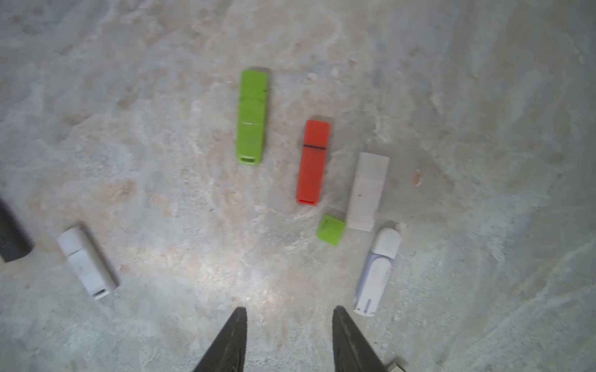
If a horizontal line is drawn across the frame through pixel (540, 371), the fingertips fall above it.
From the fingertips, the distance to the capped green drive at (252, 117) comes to 11.7cm.
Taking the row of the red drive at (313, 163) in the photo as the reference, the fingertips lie below it.
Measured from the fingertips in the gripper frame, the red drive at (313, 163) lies 1.6cm right, 4.1cm up and 8.2cm forward.
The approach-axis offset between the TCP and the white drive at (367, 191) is 7.5cm.
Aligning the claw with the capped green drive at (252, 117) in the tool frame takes 2.7cm left and 6.9cm up.
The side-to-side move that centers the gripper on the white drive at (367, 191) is 5.5cm right.
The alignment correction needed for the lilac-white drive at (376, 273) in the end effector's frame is 6.4cm right and 3.2cm down.
